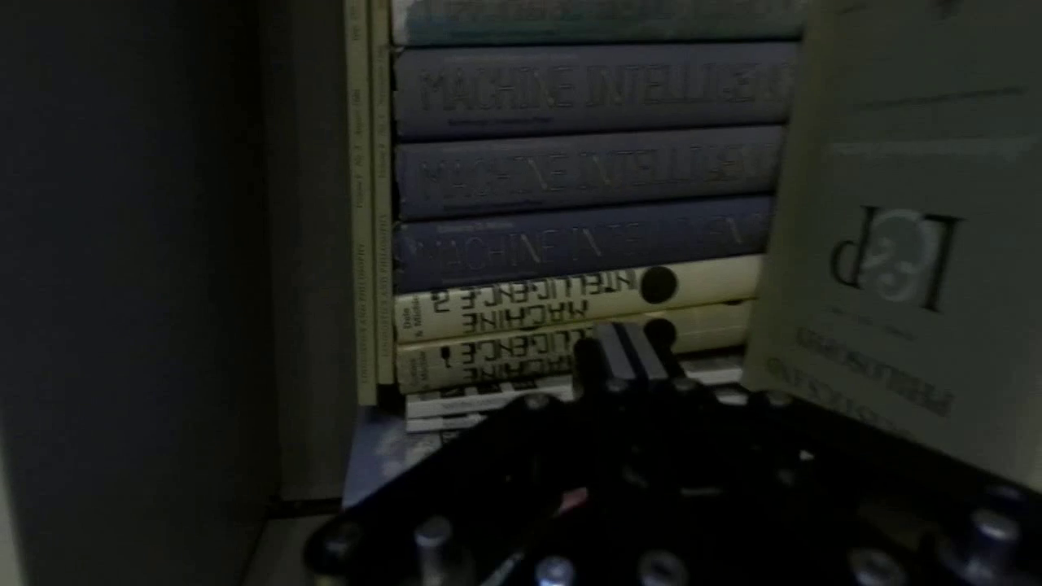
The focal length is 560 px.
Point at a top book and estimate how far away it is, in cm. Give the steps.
Pixel: (435, 23)
Edges: (393, 23), (803, 23)
Apparent size = 803 − 393 = 410 px
Actual size ≈ 21.2 cm
Distance from the camera = focal length × actual size ÷ apparent size = 560 × 21.2 ÷ 410 = 29.0 cm
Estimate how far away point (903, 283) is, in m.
0.221
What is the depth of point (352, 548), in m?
0.084
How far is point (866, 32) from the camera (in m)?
0.243
